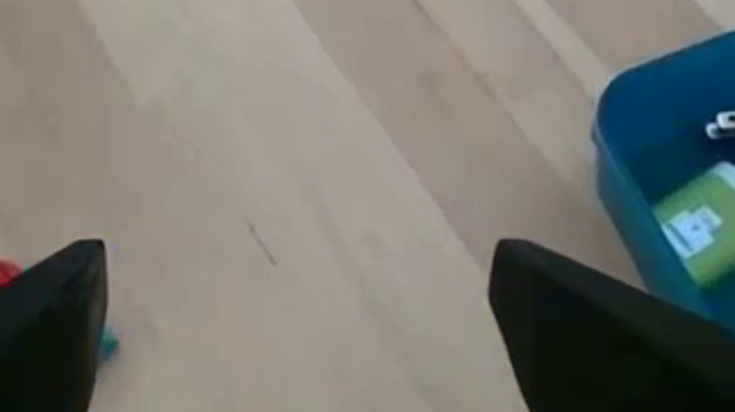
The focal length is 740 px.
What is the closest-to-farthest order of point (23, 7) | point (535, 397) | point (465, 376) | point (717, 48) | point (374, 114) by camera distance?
1. point (535, 397)
2. point (717, 48)
3. point (465, 376)
4. point (374, 114)
5. point (23, 7)

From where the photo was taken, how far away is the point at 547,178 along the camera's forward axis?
327mm

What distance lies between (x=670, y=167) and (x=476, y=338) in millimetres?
103

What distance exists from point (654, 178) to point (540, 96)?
2.21 inches

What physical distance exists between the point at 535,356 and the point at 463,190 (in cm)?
23.1

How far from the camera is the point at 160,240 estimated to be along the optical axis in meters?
0.339

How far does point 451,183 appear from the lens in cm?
33.1

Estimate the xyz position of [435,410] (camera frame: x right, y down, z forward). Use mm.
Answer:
(25, 80, 308)

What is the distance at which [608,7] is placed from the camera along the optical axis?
344 mm

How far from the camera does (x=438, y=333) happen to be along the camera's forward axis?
1.035 feet

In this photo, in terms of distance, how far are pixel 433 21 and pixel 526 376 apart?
0.891 feet

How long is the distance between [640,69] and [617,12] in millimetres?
90

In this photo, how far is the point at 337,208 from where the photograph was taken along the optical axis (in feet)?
1.095

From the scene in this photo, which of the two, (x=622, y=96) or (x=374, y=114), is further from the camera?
(x=374, y=114)

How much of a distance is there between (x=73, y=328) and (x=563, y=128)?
27.6cm

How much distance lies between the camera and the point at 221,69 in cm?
35.9

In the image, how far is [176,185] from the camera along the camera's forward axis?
0.346 meters

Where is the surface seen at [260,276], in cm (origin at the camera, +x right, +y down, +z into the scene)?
(-4.8, 3.1, 33.0)

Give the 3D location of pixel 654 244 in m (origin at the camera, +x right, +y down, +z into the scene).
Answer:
(0.093, 0.012, 0.266)

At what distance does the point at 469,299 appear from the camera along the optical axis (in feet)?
1.043

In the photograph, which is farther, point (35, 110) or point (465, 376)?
point (35, 110)

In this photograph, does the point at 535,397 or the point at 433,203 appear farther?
the point at 433,203

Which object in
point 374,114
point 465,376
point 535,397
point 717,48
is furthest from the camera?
point 374,114
